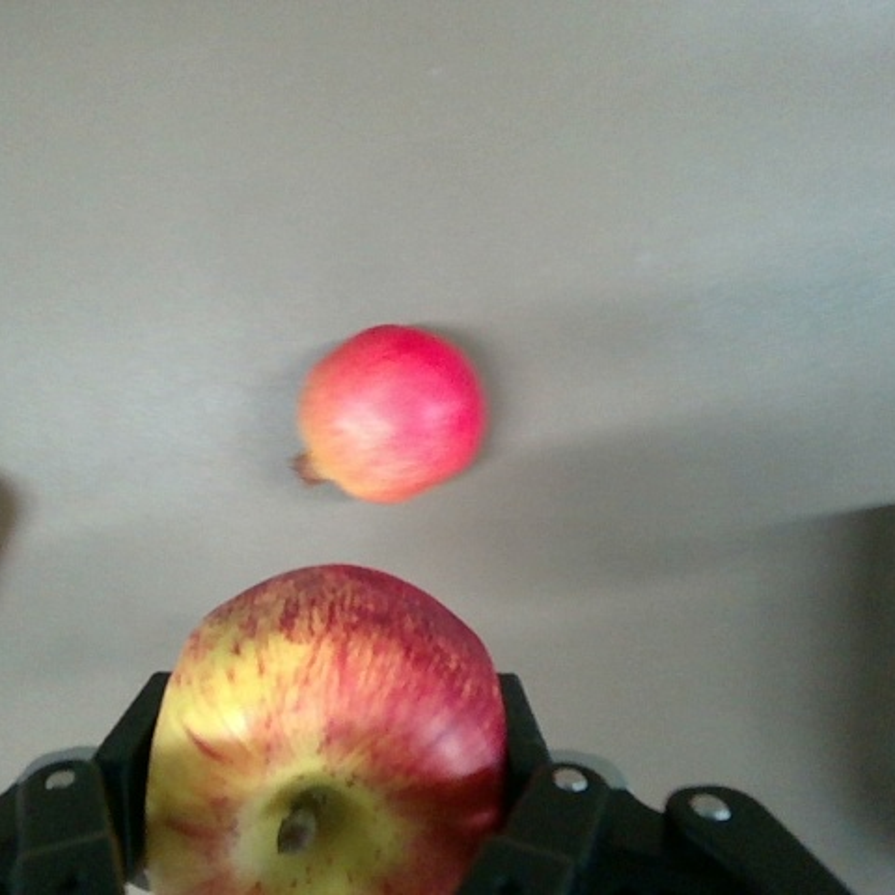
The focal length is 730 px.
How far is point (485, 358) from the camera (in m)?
0.345
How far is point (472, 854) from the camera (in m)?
0.115
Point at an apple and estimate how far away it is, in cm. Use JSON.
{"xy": [329, 754], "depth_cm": 11.1}
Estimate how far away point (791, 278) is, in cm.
33.1
